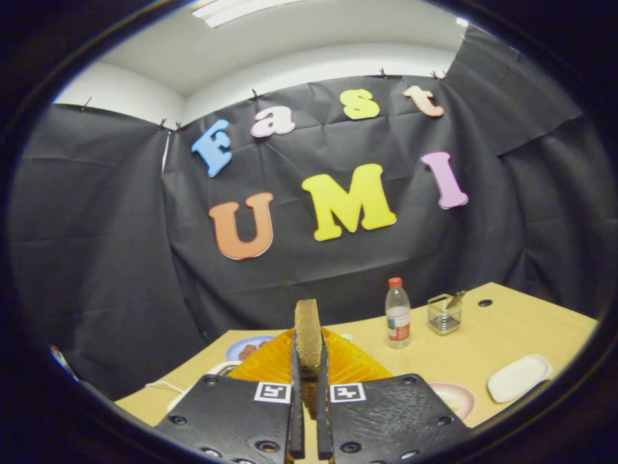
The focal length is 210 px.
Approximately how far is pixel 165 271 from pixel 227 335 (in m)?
0.428

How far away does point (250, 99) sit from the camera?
92.9 centimetres

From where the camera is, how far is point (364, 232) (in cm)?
83.4

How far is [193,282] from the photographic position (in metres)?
0.845

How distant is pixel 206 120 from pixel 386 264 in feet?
4.374

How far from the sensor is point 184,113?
1.043 meters

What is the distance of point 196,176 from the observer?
3.058ft

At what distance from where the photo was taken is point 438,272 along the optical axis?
77.7 cm

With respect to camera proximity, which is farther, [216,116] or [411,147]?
[216,116]

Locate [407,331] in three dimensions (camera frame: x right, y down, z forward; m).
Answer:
(0.248, 0.291, 0.427)

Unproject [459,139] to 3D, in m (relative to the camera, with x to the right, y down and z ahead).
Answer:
(0.766, -0.555, 0.747)

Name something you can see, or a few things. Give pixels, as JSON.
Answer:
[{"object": "small wire-mesh holder", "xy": [444, 314]}, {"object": "pale pink round plate", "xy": [453, 397]}, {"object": "tan table", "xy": [478, 347]}, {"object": "white rectangular tray", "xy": [518, 377]}, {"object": "clear plastic bottle", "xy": [397, 314]}]

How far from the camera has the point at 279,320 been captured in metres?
0.825

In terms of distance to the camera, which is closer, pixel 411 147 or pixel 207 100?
pixel 411 147

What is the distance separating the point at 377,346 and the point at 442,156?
3.142ft

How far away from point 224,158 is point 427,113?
3.618 feet

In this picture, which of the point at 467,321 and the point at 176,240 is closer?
the point at 467,321

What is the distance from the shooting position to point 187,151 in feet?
3.141
